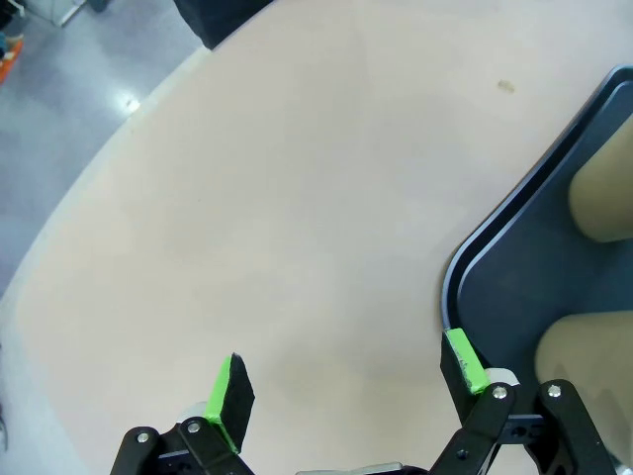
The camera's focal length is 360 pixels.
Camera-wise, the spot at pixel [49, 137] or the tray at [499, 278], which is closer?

tray at [499, 278]

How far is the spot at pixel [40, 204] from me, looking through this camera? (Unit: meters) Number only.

1.498

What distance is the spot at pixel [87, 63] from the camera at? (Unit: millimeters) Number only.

1544

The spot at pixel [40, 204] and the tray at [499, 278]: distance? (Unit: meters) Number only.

2.038

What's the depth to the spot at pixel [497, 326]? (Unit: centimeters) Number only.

24.5

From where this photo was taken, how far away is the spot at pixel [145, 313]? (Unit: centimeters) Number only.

31.2

